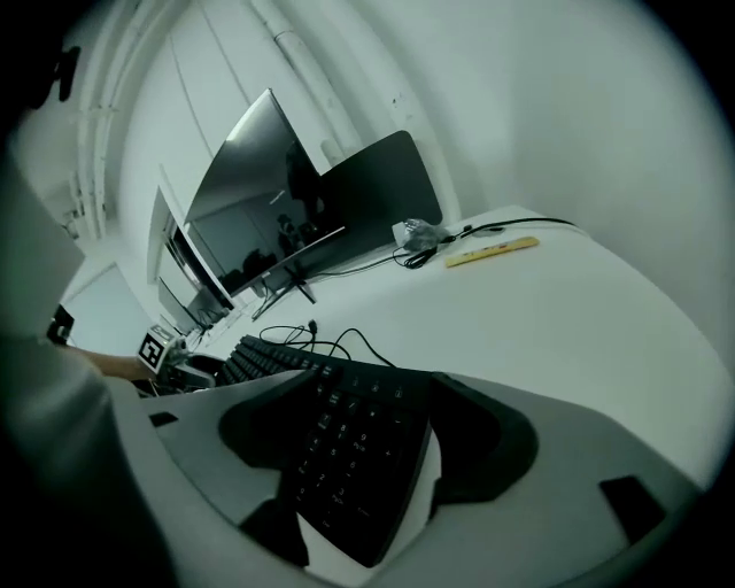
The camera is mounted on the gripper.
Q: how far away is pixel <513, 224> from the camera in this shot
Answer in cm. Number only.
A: 26.6
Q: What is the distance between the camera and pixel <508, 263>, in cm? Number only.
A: 20.1
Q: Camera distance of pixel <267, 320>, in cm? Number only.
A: 49.0
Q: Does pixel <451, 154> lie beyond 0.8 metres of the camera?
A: nope
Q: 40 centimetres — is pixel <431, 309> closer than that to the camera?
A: yep
